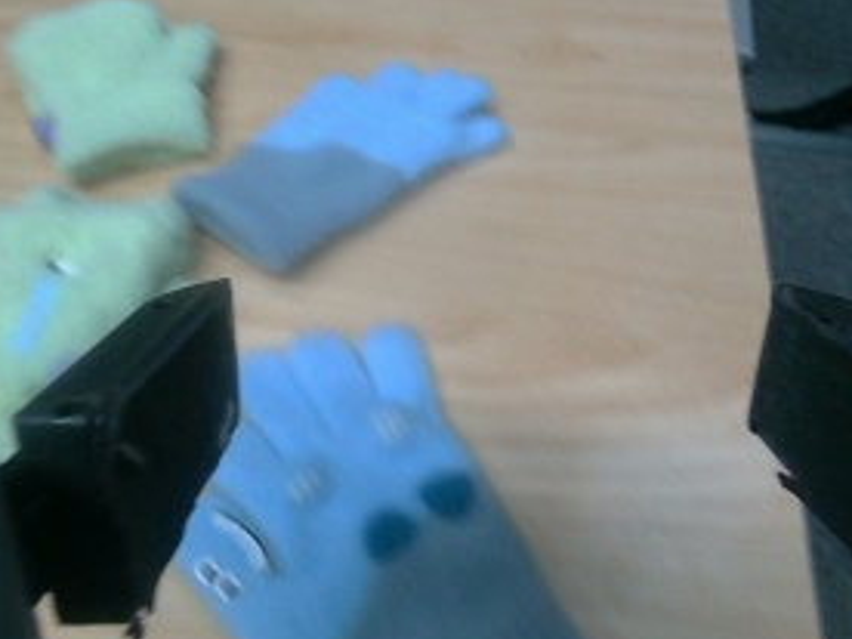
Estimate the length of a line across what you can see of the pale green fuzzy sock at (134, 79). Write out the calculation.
Real size ≈ 8.0 cm
Edges: (24, 104), (211, 62)
Apparent size = √((211 - 24)² + (104 - 62)²) = 192 px
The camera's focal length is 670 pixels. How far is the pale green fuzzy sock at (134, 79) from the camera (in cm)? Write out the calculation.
Distance = focal length · real size / apparent size = 670 · 8.0 / 192 = 27.9 cm
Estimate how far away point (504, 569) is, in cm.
16.0
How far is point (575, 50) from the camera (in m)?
0.316
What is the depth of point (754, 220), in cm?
24.5
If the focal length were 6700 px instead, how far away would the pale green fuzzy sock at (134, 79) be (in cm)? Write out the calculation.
Distance = focal length · real size / apparent size = 6700 · 8.0 / 192 = 279.2 cm
